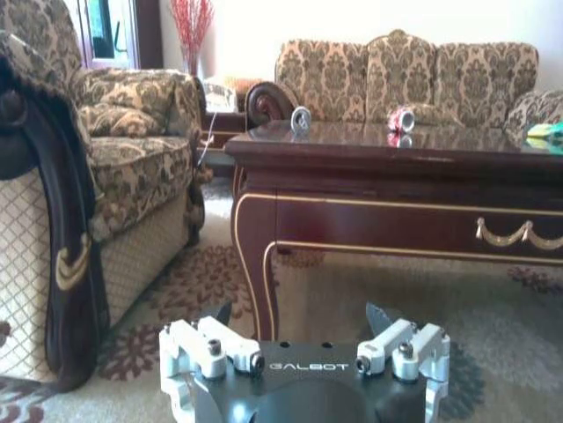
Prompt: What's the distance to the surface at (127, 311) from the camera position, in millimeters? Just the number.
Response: 1073

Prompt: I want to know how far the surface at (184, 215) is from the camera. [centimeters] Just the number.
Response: 136.3

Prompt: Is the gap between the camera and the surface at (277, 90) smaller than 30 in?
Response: No

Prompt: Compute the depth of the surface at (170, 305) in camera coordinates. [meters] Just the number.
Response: 1.121

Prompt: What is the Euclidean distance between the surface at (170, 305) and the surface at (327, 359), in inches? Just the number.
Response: 44.1

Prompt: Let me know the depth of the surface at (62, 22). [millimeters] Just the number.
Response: 1375

